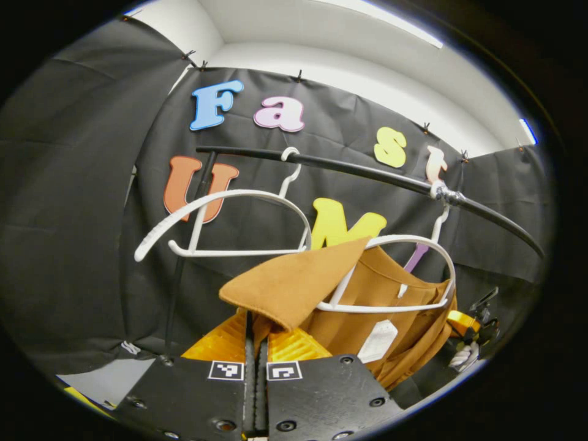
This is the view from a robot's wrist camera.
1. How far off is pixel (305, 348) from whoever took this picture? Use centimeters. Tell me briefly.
In this image, the depth of pixel (305, 348) is roughly 8.5cm.
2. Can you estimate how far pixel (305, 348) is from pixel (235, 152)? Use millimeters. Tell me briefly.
Going straight from pixel (235, 152) to pixel (305, 348) covers 350mm.
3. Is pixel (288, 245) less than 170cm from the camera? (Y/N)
Y.
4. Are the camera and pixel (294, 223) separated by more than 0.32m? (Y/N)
Y.
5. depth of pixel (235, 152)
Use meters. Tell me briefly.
The distance from the camera to pixel (235, 152) is 0.333m.
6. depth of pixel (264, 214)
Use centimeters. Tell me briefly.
Relative to the camera, pixel (264, 214) sits at a depth of 74.7cm.
